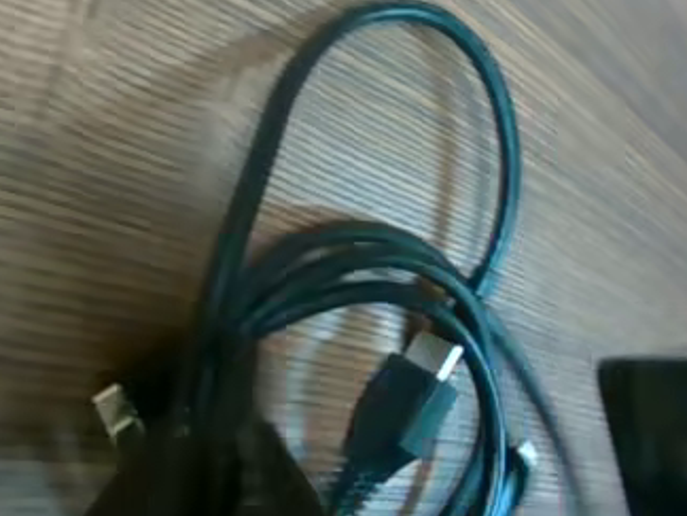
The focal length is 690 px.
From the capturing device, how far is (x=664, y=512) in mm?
159

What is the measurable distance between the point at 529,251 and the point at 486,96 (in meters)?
0.059

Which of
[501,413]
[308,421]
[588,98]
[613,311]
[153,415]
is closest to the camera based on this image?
[153,415]

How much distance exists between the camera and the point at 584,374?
0.290m

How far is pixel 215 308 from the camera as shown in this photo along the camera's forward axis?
149 mm

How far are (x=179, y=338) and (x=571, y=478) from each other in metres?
0.202

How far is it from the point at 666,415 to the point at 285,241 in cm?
8.7

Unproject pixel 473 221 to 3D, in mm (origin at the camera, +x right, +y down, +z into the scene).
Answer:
(39, -12, 222)

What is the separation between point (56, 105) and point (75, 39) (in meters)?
0.013

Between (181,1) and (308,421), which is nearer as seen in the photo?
(181,1)

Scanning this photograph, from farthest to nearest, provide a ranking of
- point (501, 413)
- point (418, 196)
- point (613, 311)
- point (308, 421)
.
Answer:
1. point (613, 311)
2. point (501, 413)
3. point (418, 196)
4. point (308, 421)

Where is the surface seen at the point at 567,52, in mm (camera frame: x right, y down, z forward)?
(76, -72, 250)

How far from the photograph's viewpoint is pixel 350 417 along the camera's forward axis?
0.628 ft

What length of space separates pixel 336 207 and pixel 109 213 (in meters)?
0.064

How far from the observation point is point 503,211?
0.230 meters

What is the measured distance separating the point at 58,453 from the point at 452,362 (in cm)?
11.5

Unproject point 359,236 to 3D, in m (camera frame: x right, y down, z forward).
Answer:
(0.003, -0.006, 0.183)

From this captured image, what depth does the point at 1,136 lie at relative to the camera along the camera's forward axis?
0.113 metres

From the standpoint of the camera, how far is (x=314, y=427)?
0.182 meters

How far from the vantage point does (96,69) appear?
0.407 feet

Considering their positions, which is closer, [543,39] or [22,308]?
[22,308]

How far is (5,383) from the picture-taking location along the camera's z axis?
120 millimetres

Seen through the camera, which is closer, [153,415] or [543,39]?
[153,415]
